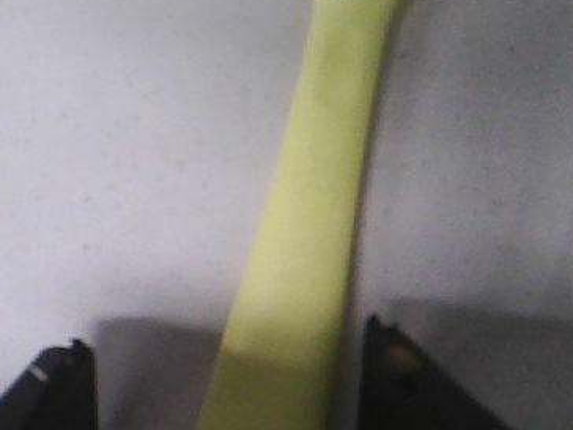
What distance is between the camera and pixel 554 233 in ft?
0.430

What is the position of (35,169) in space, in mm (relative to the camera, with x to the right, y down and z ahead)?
(-44, -8, 133)

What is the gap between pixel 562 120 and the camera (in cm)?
13.1

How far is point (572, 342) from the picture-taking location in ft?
0.433

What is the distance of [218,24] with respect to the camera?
0.435 feet

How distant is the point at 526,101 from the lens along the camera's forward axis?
132 millimetres

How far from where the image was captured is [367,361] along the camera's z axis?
0.105m

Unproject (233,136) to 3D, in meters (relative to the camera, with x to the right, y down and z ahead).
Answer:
(-0.009, -0.014, 0.133)

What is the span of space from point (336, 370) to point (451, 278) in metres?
0.024

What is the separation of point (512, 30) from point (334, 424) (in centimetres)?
7.1

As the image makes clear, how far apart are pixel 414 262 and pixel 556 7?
4.8 centimetres

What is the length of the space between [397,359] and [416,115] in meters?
0.045

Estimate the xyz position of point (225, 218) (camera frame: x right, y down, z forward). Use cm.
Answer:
(-1.0, 0.1, 13.3)

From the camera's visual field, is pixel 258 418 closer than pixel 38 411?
No

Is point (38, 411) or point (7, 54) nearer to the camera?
point (38, 411)

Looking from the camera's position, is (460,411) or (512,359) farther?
(512,359)

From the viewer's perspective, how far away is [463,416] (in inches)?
3.58

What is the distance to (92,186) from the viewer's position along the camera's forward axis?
0.133 metres

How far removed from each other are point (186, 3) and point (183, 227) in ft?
0.128

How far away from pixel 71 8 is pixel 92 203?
35 millimetres

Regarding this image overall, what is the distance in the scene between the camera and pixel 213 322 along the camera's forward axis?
0.133 meters
